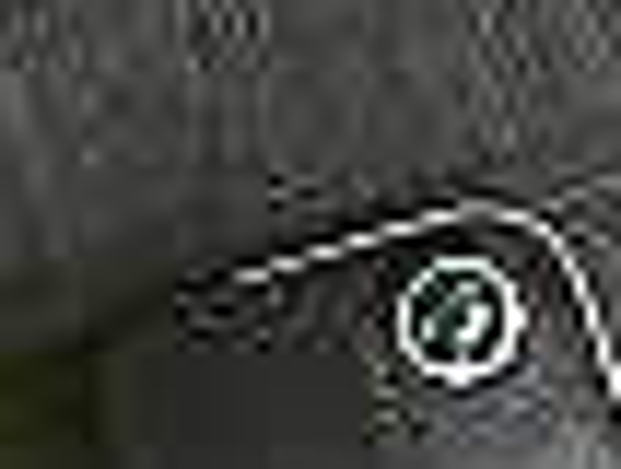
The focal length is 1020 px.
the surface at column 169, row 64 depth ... 83 centimetres
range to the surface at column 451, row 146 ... 75 centimetres
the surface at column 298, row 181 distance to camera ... 78 centimetres
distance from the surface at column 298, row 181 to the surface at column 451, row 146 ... 12 centimetres
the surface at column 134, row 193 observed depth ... 82 centimetres
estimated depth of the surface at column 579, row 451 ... 41 centimetres
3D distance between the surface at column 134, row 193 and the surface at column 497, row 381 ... 45 centimetres
